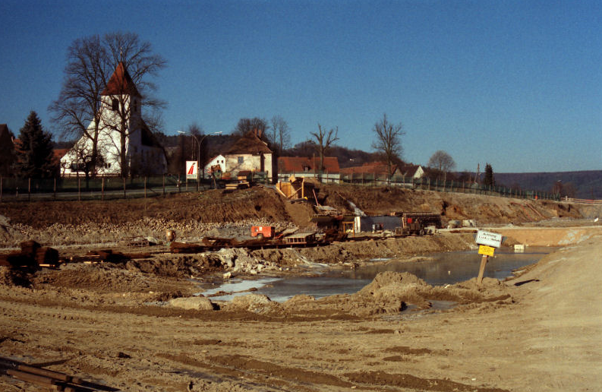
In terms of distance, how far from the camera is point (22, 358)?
1111cm

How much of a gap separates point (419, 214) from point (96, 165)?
107 ft

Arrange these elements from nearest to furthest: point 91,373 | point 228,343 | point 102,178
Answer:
point 91,373
point 228,343
point 102,178

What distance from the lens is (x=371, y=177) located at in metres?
74.8

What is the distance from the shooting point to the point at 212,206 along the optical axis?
157 feet

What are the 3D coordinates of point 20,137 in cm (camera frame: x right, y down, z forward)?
(-2773, -582, 5648)

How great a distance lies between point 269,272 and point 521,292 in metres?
13.5

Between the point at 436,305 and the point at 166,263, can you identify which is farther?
the point at 166,263

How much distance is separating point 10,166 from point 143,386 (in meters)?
60.2

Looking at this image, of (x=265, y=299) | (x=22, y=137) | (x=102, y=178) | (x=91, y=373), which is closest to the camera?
(x=91, y=373)

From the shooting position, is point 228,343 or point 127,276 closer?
point 228,343

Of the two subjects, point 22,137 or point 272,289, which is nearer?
point 272,289

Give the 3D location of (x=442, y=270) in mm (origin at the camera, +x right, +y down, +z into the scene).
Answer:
(7999, 4194, 32310)

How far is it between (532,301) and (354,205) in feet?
147

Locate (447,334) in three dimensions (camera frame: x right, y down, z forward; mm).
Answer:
(3305, 3125, 12867)

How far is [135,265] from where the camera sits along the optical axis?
26.1 meters

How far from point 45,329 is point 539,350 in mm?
11097

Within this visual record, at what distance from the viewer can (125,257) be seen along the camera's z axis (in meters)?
26.9

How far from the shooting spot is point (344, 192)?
6400cm

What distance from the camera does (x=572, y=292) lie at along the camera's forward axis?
16.1 metres

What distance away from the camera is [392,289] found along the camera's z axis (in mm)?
19750

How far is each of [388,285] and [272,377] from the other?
37.2ft

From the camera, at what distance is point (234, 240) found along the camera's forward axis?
36.6 m
